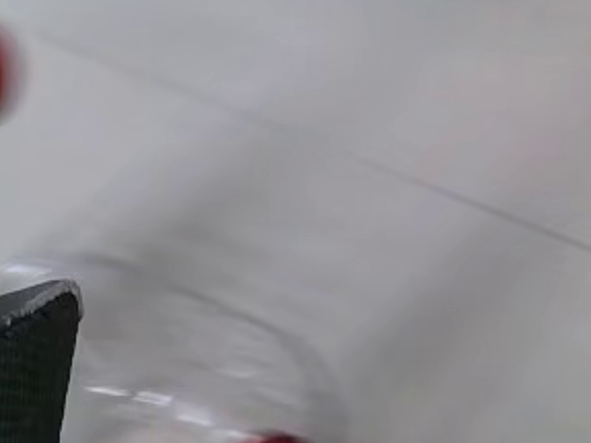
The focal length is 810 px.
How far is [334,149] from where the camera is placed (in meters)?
0.41

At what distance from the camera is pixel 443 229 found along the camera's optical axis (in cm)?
35.7

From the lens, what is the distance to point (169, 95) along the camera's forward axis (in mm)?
486

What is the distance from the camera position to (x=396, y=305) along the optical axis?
334 mm

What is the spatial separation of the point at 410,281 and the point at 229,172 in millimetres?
128

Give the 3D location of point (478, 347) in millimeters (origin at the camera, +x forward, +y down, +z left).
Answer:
(310, 49, -71)

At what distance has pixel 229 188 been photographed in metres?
0.41

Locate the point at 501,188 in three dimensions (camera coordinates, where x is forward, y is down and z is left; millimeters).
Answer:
(364, -15, -93)

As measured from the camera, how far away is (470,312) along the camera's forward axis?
0.32 metres

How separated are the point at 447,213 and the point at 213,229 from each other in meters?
0.12

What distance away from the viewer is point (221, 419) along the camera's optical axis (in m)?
0.32

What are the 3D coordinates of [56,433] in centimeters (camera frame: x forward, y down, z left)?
(9.1, 2.4, 2.8)

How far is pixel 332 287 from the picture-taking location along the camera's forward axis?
0.35 m

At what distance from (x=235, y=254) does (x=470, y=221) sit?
4.32 inches

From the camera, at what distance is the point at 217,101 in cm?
47.1
